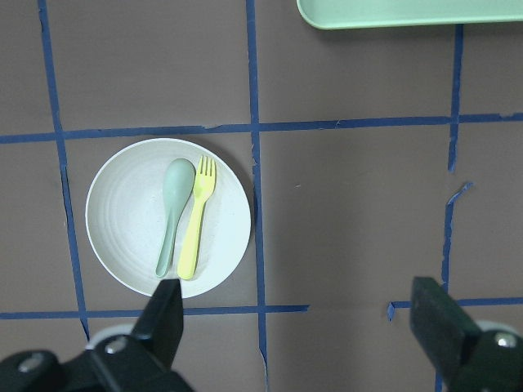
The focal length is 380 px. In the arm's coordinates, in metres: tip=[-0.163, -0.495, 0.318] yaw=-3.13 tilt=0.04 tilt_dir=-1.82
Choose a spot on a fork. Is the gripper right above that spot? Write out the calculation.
Fork: at (206, 171)
Going straight down, the gripper lands at: (280, 184)
Offset right in the image ≈ -0.090 m
Offset up in the image ≈ 0.018 m
Image right, in the arm's axes = (cos(yaw), sin(yaw)) = (cos(-3.13), sin(-3.13)) = (-1.000, -0.012)
Image up, in the arm's axes = (-sin(yaw), cos(yaw)) = (0.012, -1.000)
Move = offset right × image right + offset up × image up = -0.090 × (-1.000, -0.012) + 0.018 × (0.012, -1.000) = (0.090, -0.017) m
Target = tip + move = (-0.163, -0.495) + (0.090, -0.017) = (-0.073, -0.512) m
Length of the move = √(0.090² + (-0.017)²) = 0.092 m
Lined up (within 0.02 m)? 0.092 ≥ 0.02, so no
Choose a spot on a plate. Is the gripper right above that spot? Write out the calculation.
Plate: at (124, 204)
Going straight down, the gripper lands at: (280, 184)
Offset right in the image ≈ -0.196 m
Offset up in the image ≈ -0.023 m
Image right, in the arm's axes = (cos(yaw), sin(yaw)) = (cos(-3.13), sin(-3.13)) = (-1.000, -0.012)
Image up, in the arm's axes = (-sin(yaw), cos(yaw)) = (0.012, -1.000)
Move = offset right × image right + offset up × image up = -0.196 × (-1.000, -0.012) + (-0.023) × (0.012, -1.000) = (0.196, 0.025) m
Target = tip + move = (-0.163, -0.495) + (0.196, 0.025) = (0.033, -0.470) m
Length of the move = √(0.196² + 0.025²) = 0.198 m
Lined up (within 0.02 m)? 0.198 ≥ 0.02, so no
